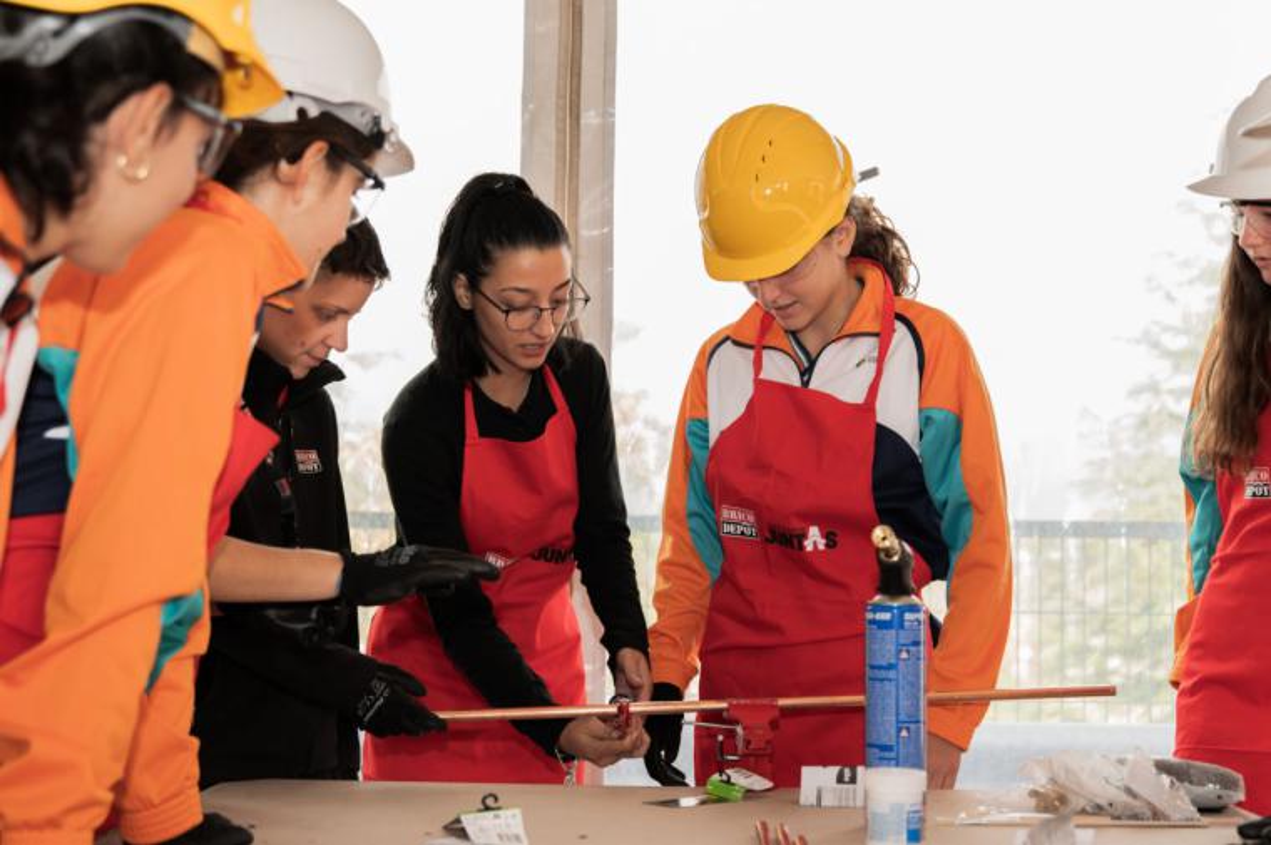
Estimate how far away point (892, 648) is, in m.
1.527
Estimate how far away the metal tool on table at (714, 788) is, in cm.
178.3
